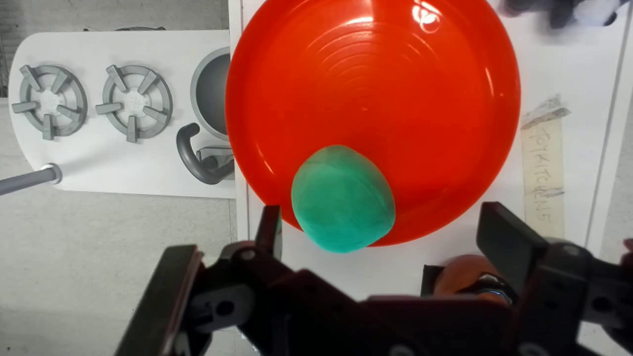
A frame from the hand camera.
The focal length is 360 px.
The point at (x=108, y=234) vs the point at (x=503, y=129): is the first one nearer the camera? (Y/N)
N
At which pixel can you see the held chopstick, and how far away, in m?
No held chopstick in view, so I can't say.
Locate the orange plate with one point.
(x=410, y=113)
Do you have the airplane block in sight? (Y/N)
N
